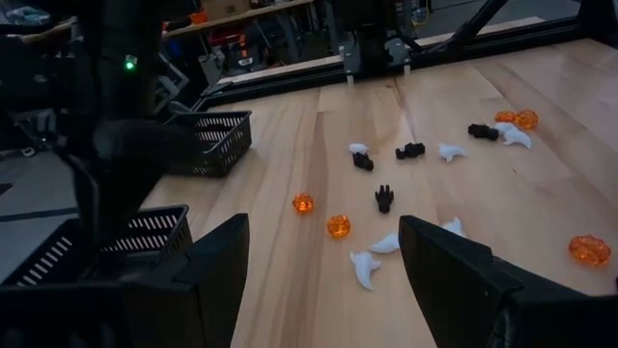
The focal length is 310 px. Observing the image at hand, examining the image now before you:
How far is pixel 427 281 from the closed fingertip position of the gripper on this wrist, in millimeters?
33

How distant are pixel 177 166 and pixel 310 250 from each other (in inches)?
10.33

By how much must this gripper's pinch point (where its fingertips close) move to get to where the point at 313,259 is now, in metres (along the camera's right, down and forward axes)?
(-0.008, 0.057, 0.180)

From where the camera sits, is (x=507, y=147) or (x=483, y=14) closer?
(x=507, y=147)

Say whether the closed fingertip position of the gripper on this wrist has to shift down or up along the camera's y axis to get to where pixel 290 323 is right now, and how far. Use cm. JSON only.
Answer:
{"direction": "down", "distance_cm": 9.6}

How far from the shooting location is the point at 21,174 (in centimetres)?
283.5

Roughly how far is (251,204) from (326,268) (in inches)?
5.44

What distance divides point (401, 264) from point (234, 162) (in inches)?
11.06

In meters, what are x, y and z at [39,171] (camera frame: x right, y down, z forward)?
(-2.460, -0.047, 2.796)

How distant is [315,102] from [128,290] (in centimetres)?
55.4

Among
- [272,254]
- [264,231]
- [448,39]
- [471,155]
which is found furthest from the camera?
[448,39]

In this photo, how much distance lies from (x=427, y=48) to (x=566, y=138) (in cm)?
33.7

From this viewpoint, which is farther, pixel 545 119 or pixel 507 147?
pixel 545 119

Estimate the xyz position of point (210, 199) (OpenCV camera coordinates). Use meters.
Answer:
(-0.130, 0.029, 0.403)

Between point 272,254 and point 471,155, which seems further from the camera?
point 471,155

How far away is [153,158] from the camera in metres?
0.180

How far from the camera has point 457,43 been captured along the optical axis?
1.877 feet

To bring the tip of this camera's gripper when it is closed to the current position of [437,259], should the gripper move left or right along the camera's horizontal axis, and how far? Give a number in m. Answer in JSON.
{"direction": "right", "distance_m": 0.025}

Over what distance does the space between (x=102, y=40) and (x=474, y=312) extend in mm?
255

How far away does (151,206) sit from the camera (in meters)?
0.421

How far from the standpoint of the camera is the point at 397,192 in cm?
33.6

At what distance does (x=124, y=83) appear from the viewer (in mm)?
214

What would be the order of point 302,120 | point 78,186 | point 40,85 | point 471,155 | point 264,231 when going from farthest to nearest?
point 302,120 → point 471,155 → point 264,231 → point 78,186 → point 40,85

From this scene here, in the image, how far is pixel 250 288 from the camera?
280 mm

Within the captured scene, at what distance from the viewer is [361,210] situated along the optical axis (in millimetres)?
328

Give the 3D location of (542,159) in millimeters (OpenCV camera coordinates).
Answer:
(245, -19, 328)

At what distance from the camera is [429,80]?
0.540m
